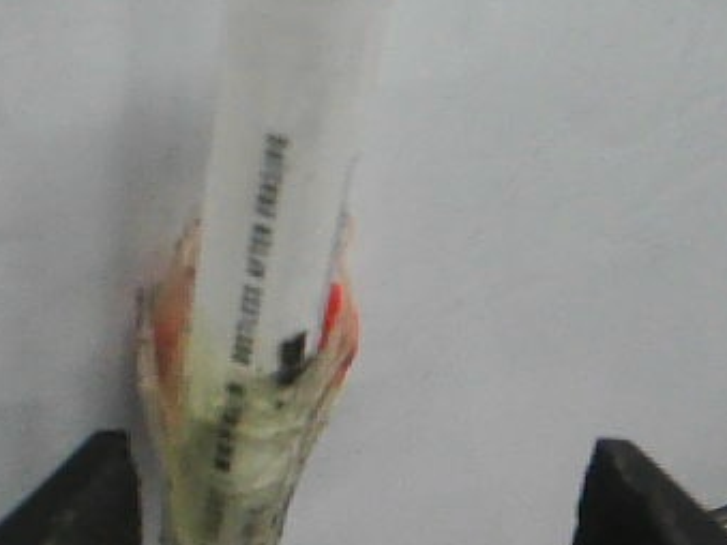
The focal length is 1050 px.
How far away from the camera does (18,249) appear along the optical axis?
12.6 cm

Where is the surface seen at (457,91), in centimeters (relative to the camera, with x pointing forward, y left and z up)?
(13.5, -1.2, 2.3)

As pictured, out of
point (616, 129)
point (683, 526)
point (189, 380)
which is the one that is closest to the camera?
point (683, 526)

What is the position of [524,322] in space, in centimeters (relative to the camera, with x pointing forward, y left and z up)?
(17.2, -2.6, -0.8)

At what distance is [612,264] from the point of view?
17.1cm

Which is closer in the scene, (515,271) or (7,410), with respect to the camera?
(7,410)

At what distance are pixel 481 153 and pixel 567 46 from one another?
18 mm

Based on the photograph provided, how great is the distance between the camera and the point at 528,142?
146mm

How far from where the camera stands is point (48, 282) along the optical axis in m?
0.13

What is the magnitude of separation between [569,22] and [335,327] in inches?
1.95

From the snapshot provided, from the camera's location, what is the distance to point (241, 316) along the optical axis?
0.12 metres

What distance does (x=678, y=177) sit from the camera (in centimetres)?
16.3

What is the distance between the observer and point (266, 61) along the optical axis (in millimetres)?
100

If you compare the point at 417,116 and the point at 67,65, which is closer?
the point at 67,65

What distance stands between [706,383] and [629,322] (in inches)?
1.29

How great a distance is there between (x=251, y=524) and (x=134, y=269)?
36 millimetres

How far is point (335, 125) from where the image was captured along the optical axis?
10.6 cm

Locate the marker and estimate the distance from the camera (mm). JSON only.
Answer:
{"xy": [290, 209], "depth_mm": 108}
